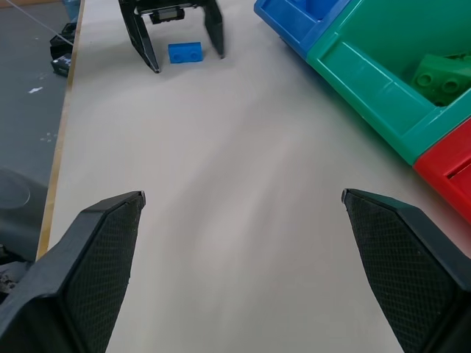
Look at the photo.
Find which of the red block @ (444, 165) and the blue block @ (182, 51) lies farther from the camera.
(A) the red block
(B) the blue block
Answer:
(B)
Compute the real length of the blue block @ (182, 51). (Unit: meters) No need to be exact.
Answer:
0.03 m.
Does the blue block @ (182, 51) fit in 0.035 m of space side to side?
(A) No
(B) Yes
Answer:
(B)
